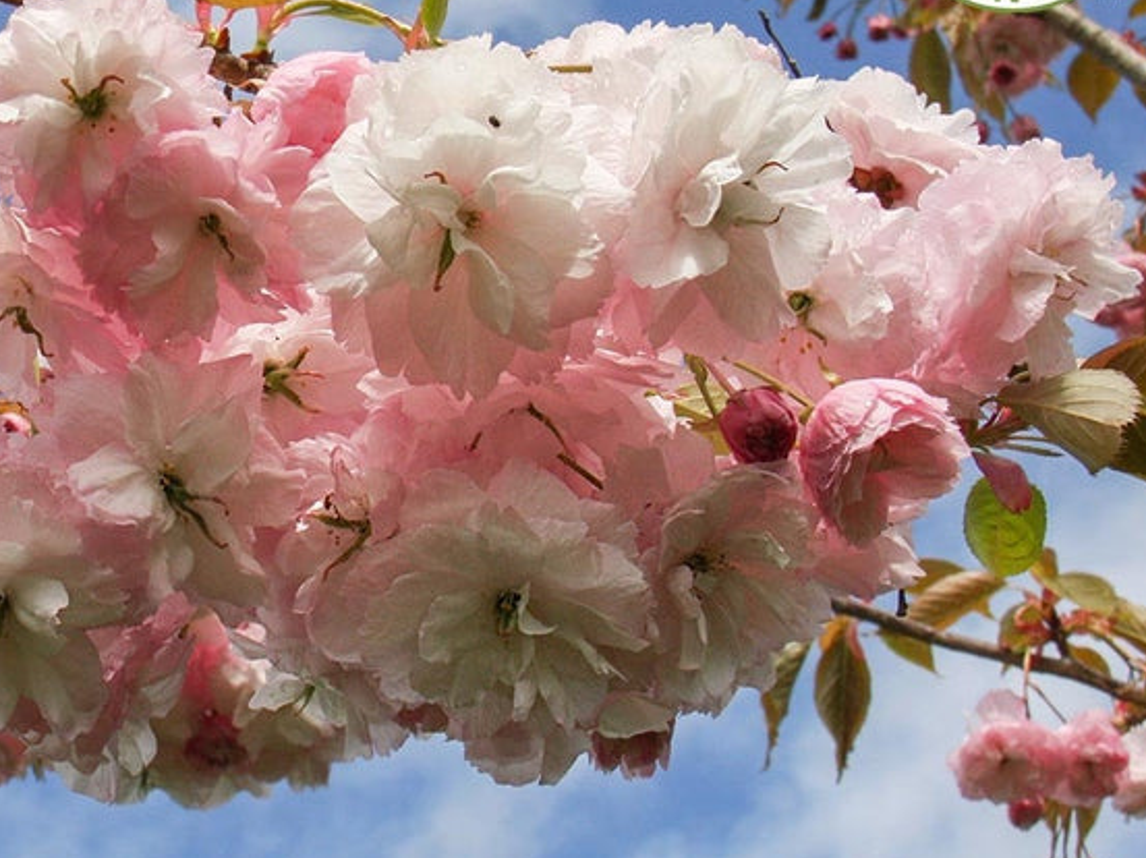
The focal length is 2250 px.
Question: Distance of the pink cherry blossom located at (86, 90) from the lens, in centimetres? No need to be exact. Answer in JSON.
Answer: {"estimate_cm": 43}

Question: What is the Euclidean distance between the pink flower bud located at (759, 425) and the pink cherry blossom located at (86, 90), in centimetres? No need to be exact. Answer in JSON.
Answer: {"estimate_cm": 14}

